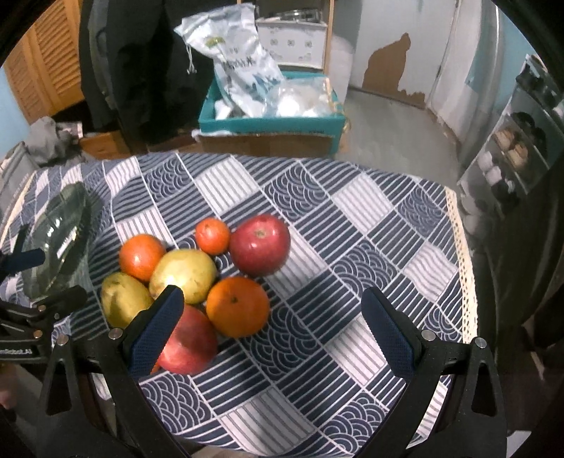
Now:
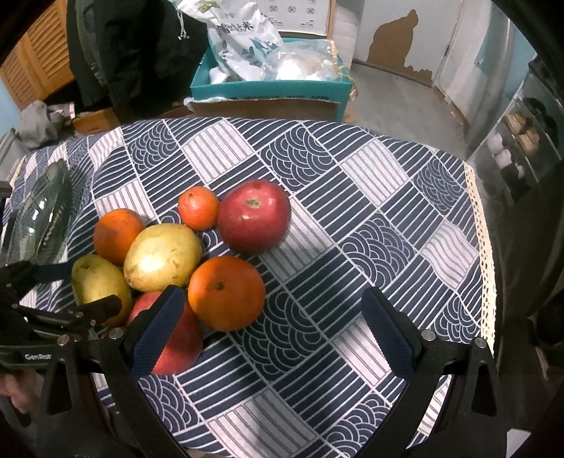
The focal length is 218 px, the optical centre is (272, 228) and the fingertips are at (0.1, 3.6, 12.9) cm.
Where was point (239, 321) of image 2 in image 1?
[248, 330]
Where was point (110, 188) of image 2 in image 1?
[130, 214]
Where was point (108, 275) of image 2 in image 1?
[136, 291]
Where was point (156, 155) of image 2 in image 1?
[171, 186]
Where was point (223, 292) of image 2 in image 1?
[235, 305]
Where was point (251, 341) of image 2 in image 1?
[257, 347]
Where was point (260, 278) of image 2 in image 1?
[265, 294]
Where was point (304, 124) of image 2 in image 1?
[301, 162]
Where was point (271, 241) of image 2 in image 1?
[274, 265]
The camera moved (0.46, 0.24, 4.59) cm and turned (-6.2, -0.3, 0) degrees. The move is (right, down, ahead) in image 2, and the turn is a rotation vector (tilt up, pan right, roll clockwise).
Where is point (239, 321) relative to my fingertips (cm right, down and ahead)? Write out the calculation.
Same point in image 1: (248, 330)
Lens distortion: too large to triangulate
Depth by eye ≈ 15.9 cm
Right of the camera ≈ -2.6 cm
Down from the camera ≈ 7.4 cm
Offset = (right, down, depth) - fingertips = (-2.6, 7.4, 15.9) - (0.1, 3.6, 12.9) = (-2.7, 3.8, 3.0) cm
Between the fingers? no
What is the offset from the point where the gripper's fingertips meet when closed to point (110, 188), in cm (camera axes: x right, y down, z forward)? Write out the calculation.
Same point in image 1: (130, 214)
Lens distortion: too large to triangulate
Depth by eye ≈ 23.6 cm
Right of the camera ≈ -22.4 cm
Down from the camera ≈ -5.4 cm
Offset = (right, down, depth) - fingertips = (-22.4, -5.4, 23.6) - (0.1, 3.6, 12.9) = (-22.5, -9.0, 10.7) cm
Between the fingers? no
